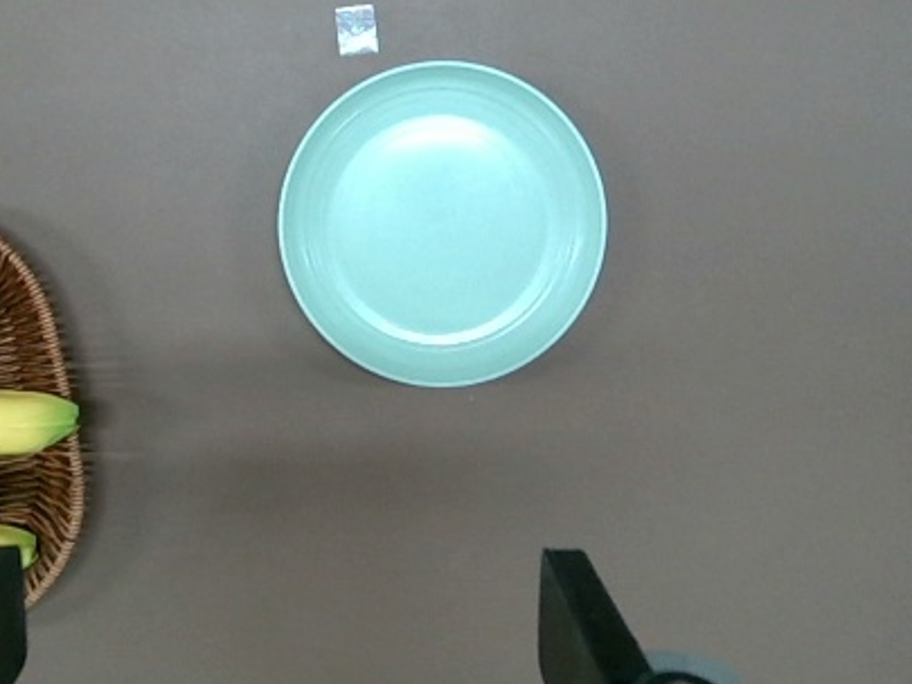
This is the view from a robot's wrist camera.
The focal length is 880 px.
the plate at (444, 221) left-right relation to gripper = right
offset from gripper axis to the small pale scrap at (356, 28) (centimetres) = right 2.0, then up 15.8
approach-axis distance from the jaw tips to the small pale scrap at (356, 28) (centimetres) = 39.2
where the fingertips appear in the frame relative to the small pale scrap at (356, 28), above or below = below
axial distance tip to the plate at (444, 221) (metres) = 0.383
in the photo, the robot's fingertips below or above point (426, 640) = above
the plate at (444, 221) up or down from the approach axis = up
